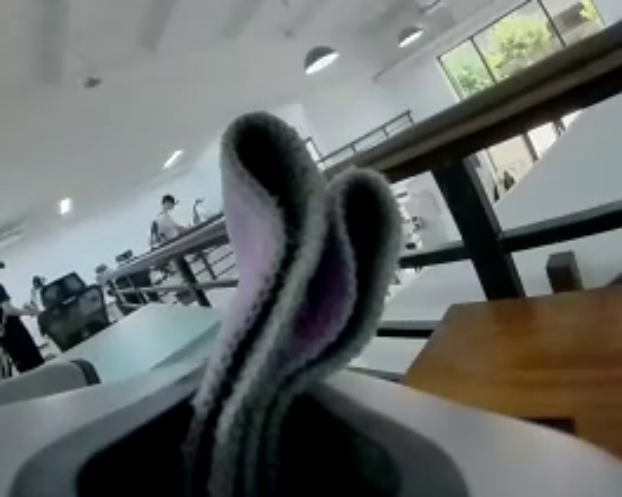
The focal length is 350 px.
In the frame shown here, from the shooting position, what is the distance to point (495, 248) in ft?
1.960

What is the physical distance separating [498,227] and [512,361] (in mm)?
241

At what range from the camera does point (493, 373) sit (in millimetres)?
453

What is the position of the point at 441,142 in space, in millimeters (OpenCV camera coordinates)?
(225, -174, 585)

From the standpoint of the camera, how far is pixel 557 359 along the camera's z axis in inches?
16.35

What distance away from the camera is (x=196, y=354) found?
1096 mm

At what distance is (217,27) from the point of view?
4.903 meters

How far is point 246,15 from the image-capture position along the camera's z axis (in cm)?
491.3

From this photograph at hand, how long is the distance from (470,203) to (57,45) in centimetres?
503.9

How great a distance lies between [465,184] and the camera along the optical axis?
0.591 meters

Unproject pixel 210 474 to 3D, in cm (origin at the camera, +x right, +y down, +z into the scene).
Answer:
(-2.2, 5.6, 8.0)

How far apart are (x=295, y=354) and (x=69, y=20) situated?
16.135 feet

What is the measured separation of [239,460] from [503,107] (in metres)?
0.574

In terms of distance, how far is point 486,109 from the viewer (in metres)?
0.510

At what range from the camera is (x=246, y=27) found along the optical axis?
517.7 centimetres

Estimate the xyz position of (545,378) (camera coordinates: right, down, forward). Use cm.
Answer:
(28.1, 15.9, 40.0)
